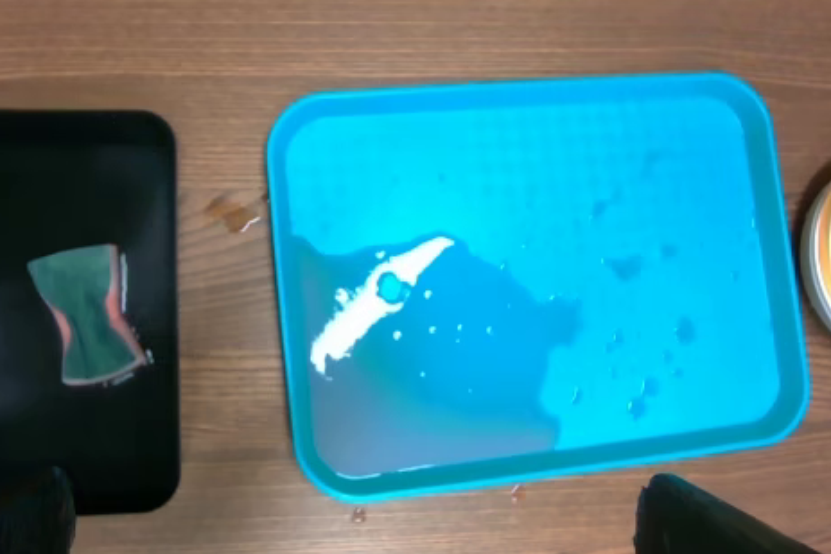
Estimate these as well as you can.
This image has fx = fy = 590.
1. What's the depth to the turquoise tray seen at x=539, y=307? Tell me briefly.
45.7 centimetres from the camera.
2. What's the depth to the black tray seen at x=20, y=185? Tell me briefly.
41.9 centimetres from the camera.
3. The turquoise tray seen at x=539, y=307 — how wide is it in reality? Tell me briefly.
Best guess: 41.6 centimetres.
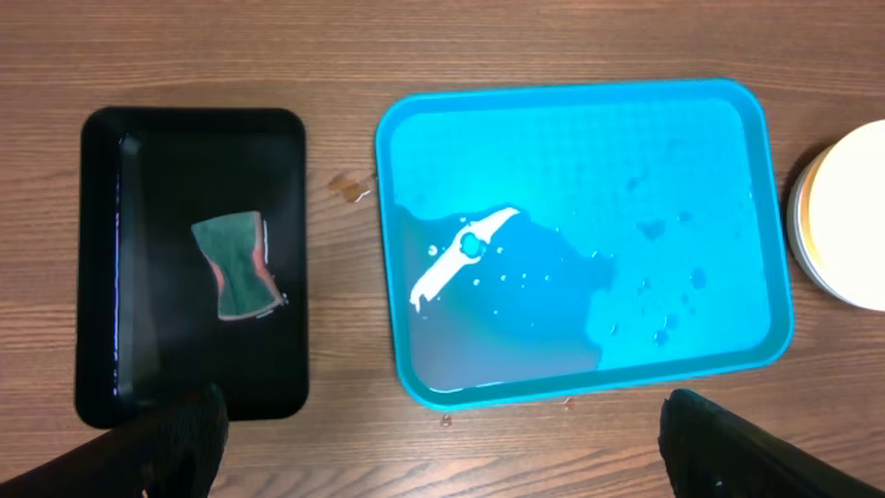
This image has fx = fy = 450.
4. What's the depth to the black tray seen at x=183, y=166? Tell me briefly.
41.9 centimetres from the camera.
5. What's the depth to the turquoise tray seen at x=585, y=257? Tell me briefly.
45.7 centimetres from the camera.
